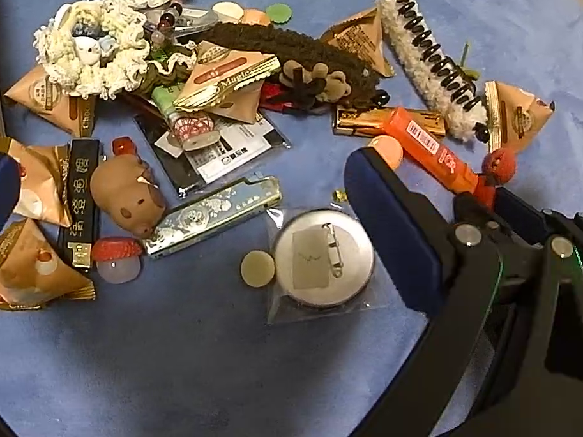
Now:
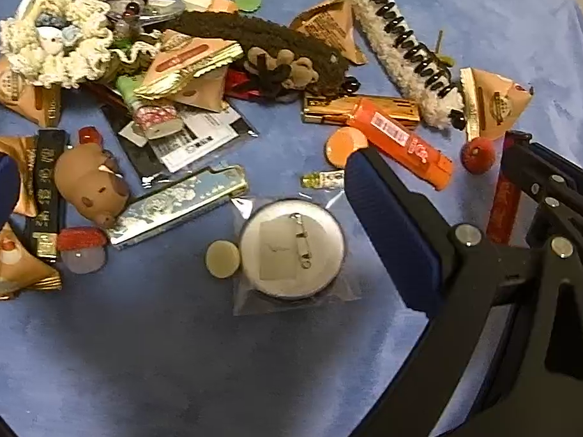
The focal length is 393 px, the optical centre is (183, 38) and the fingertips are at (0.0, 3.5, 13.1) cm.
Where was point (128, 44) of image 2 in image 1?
[163, 55]
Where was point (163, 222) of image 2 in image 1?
[199, 232]
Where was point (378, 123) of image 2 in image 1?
[414, 133]
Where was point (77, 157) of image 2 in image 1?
[113, 168]
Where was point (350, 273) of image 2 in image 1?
[379, 281]
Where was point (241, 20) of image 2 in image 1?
[276, 32]
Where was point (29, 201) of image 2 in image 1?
[62, 211]
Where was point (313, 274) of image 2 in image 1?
[344, 282]
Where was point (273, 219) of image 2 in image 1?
[306, 229]
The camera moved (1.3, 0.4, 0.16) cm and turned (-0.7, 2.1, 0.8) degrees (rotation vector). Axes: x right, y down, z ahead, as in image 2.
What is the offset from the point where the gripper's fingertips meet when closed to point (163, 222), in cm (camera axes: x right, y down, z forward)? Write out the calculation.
Same point in image 1: (199, 232)
Lens distortion: too large to triangulate
Depth: about 18.5 cm
Right of the camera: about -1.0 cm
Down from the camera: about 9.4 cm
From the fingertips = (right, down, depth) - fingertips = (-1.0, 9.4, 18.5) - (0.0, 3.5, 13.1) = (-1.0, 5.9, 5.4) cm
Between the fingers? no
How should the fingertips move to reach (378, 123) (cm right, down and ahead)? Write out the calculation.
Same point in image 1: (414, 133)
Lens distortion: too large to triangulate
Depth: about 20.5 cm
Right of the camera: about 11.4 cm
Down from the camera: about 5.0 cm
From the fingertips = (right, down, depth) - fingertips = (11.4, 5.0, 20.5) - (0.0, 3.5, 13.1) = (11.4, 1.5, 7.4) cm
Between the fingers? no
